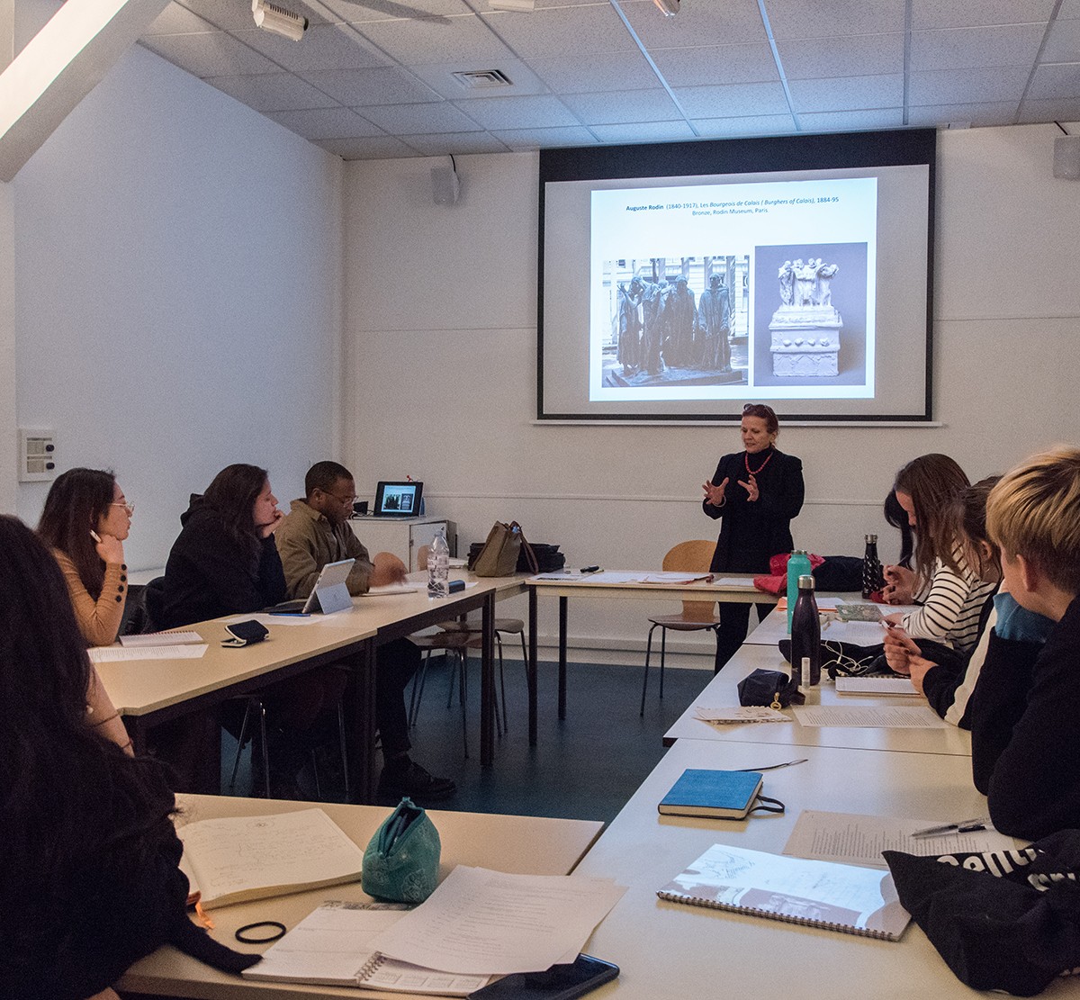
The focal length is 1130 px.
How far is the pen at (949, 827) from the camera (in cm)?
166.3
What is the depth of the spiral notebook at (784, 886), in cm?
141.4
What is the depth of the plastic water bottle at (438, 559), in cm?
431.2
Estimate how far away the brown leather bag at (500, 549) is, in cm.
520.7
